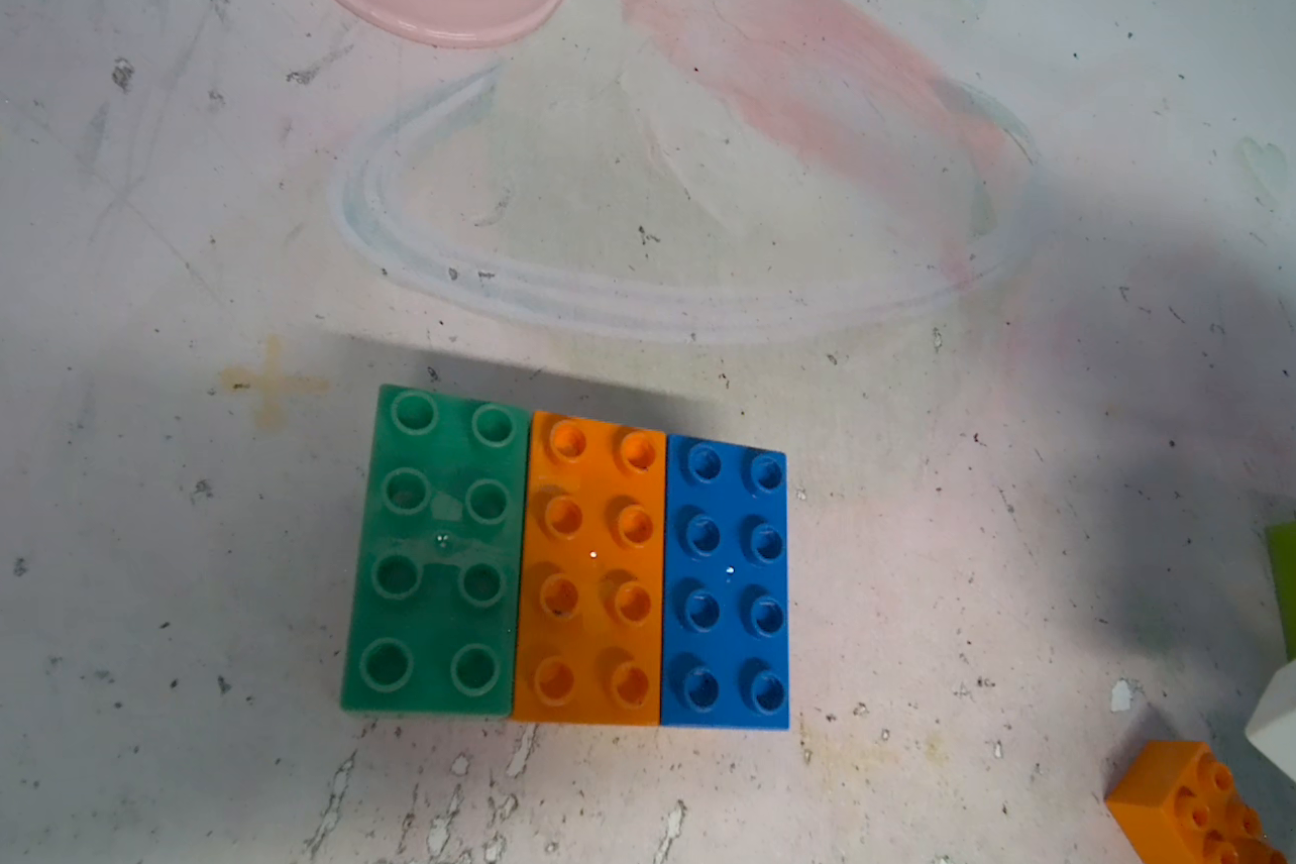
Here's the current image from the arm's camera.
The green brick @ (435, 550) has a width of three centimetres.
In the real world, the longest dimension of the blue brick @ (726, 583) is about six centimetres.
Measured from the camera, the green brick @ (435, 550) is fourteen centimetres away.
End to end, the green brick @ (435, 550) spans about six centimetres.
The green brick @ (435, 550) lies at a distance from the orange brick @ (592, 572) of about three centimetres.
